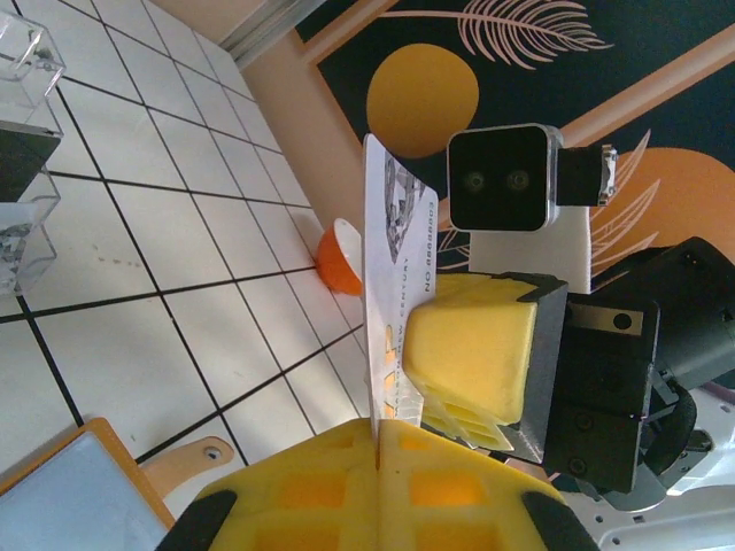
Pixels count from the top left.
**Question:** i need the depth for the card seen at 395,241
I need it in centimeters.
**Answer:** 10.5

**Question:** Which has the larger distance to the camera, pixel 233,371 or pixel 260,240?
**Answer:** pixel 260,240

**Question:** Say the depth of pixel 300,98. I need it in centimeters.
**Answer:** 77.3

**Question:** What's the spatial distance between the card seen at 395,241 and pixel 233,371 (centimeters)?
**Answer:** 30.0

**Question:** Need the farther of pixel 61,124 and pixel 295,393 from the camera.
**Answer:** pixel 295,393

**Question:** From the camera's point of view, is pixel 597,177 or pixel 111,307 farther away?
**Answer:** pixel 111,307

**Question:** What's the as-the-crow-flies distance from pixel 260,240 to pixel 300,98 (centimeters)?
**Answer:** 36.4

